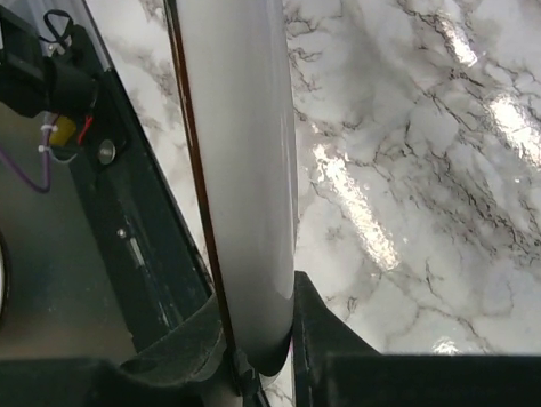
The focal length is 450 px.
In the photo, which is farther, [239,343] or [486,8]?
[486,8]

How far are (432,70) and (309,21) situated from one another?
12.8 cm

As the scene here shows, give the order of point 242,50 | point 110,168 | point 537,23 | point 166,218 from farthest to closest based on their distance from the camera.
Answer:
point 110,168
point 166,218
point 537,23
point 242,50

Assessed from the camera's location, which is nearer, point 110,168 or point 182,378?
point 182,378

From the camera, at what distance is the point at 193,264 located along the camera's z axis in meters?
0.477

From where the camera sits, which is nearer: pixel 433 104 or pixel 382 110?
pixel 433 104

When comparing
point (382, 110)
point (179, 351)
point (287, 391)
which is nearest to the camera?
point (179, 351)

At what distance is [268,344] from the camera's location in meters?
0.087

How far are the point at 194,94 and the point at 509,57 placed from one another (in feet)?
1.091

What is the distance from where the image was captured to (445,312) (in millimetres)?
335

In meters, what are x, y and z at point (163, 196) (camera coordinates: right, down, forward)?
(-0.118, -0.008, 0.505)

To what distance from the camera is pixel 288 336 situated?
0.296ft

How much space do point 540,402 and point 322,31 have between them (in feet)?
1.368

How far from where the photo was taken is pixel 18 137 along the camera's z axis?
671mm

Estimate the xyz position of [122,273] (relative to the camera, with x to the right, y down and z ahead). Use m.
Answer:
(-0.174, 0.083, 0.532)

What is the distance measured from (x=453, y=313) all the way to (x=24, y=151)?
0.615 metres

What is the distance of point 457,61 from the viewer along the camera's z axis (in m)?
0.343

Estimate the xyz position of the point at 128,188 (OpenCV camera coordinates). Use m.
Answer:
(-0.167, -0.018, 0.537)

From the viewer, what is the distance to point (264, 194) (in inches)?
2.75

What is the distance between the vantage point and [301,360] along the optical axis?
77mm

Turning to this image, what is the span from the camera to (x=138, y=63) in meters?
0.545

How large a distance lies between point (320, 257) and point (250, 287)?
1.070 ft
